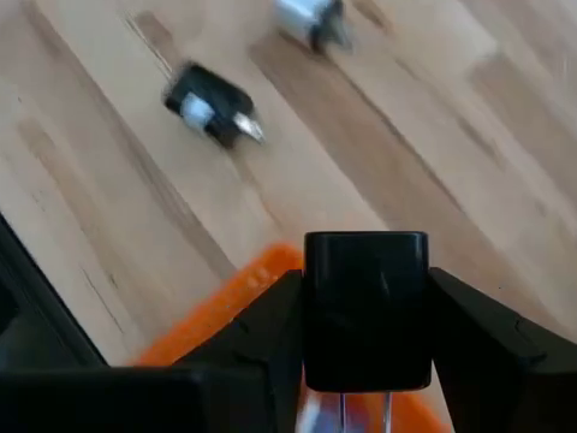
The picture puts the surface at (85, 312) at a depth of 256 mm.
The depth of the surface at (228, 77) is 264 mm.
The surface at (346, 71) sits 253 mm from the camera.
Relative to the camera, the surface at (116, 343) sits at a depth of 252 mm.
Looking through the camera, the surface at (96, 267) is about 259 mm away.
